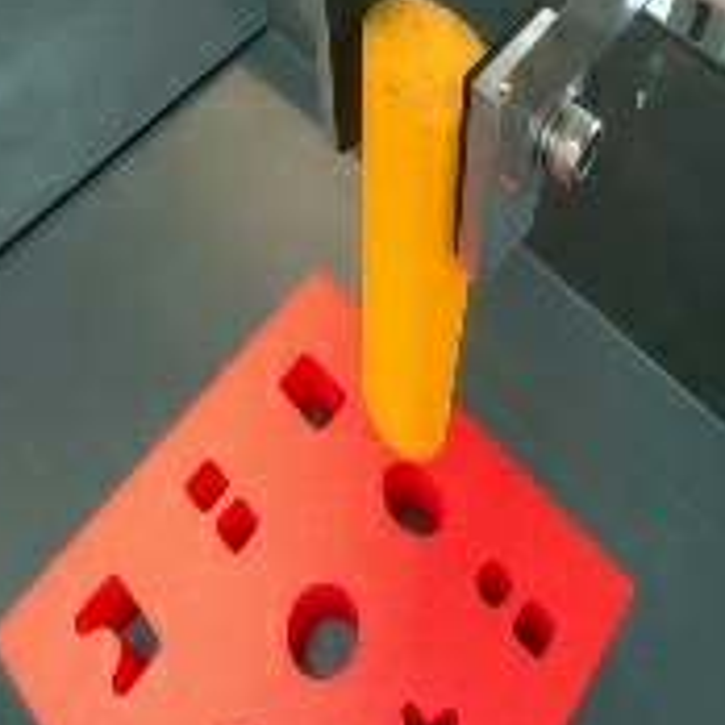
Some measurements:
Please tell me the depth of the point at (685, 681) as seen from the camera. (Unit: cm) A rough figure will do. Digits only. 36
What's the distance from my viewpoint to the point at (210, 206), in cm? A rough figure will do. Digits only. 50
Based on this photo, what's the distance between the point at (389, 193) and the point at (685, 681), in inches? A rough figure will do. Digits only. 13
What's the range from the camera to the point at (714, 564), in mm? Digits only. 384
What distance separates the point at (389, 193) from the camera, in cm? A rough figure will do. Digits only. 14
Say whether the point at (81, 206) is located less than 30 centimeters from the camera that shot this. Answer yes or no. No.
